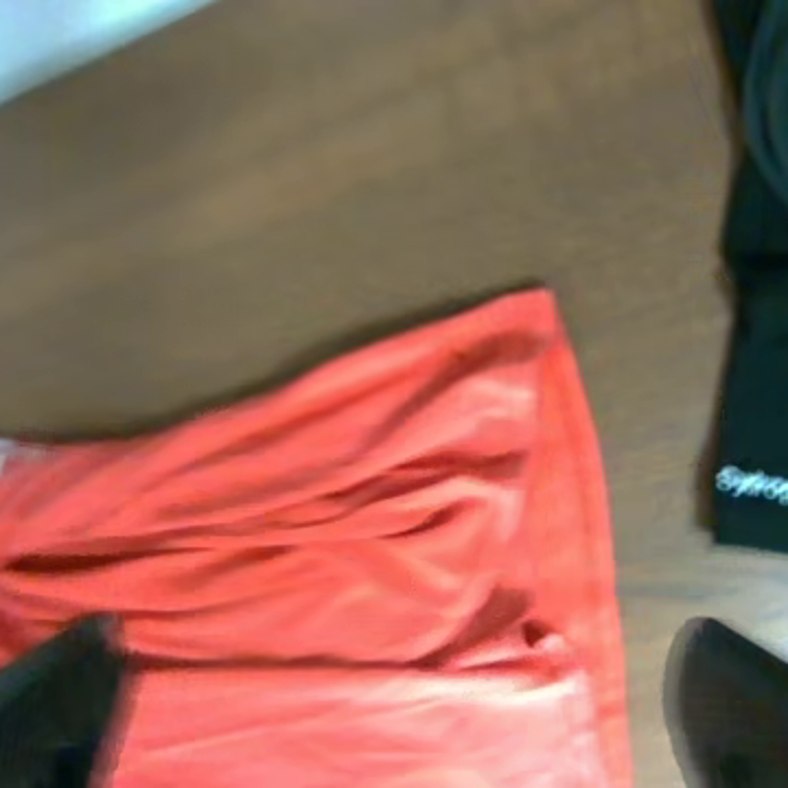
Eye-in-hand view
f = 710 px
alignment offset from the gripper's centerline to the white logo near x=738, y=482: 170 mm to the right and 119 mm down
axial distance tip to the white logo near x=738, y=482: 236 mm
